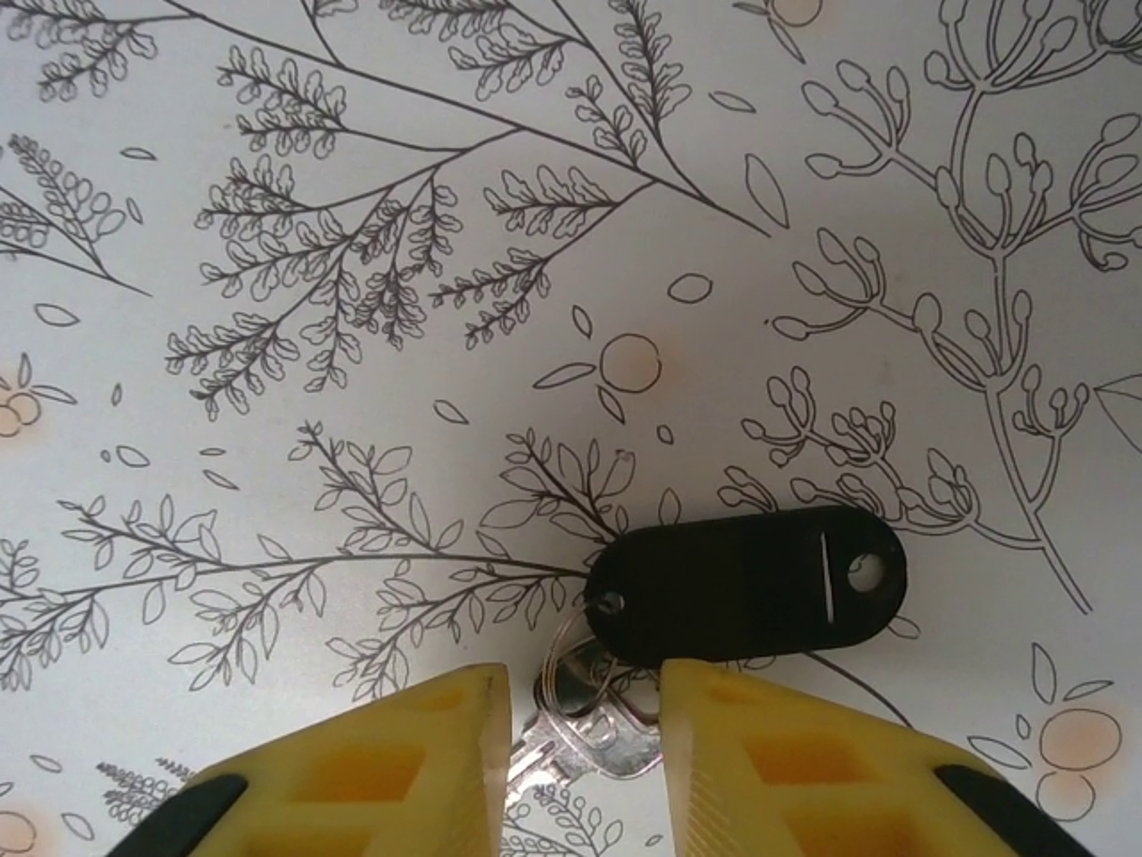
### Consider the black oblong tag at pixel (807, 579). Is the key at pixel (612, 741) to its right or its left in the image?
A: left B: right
A: left

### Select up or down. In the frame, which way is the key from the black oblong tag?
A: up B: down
B: down

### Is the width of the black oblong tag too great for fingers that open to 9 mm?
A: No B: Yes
B: Yes

